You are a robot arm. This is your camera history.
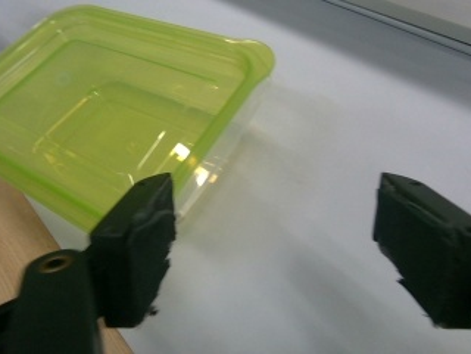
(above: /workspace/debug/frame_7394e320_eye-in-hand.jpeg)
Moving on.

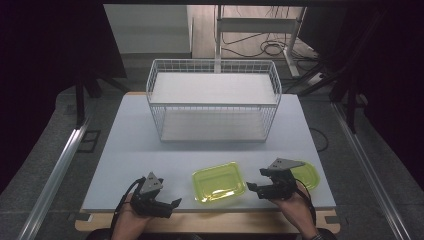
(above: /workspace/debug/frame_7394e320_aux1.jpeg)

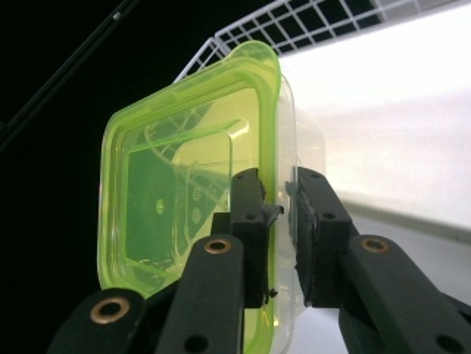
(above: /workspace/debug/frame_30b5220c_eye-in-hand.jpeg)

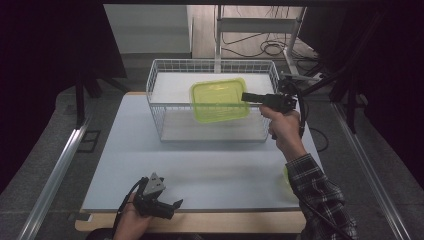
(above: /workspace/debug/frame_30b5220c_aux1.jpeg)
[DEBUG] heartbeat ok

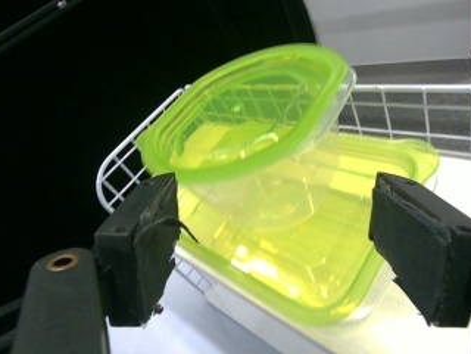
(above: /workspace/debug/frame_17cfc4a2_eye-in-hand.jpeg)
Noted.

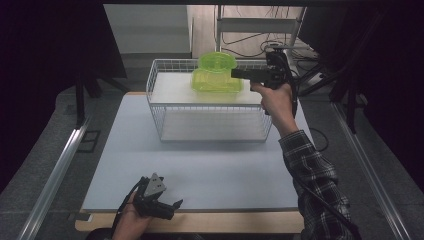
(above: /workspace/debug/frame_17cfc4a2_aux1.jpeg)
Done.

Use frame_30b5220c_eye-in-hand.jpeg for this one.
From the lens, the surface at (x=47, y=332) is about 112 cm away.
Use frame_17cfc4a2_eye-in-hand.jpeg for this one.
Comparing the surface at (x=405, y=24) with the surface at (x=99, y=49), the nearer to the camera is the surface at (x=99, y=49).
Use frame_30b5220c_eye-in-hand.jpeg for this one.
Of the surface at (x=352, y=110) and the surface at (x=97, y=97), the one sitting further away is the surface at (x=97, y=97).
